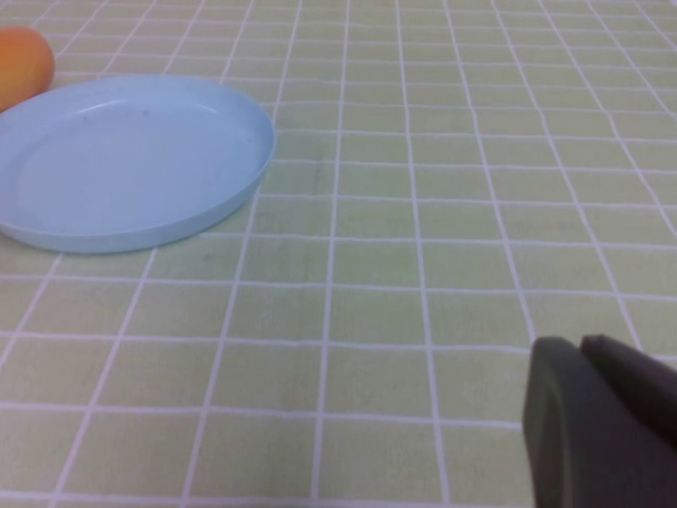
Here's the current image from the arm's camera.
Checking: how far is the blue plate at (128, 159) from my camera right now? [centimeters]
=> 42.9
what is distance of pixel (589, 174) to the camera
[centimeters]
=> 43.3
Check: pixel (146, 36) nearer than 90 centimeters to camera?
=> yes
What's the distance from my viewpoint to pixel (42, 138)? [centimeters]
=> 44.2
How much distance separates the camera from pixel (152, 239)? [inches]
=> 14.0
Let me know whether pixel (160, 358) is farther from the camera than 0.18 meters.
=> yes
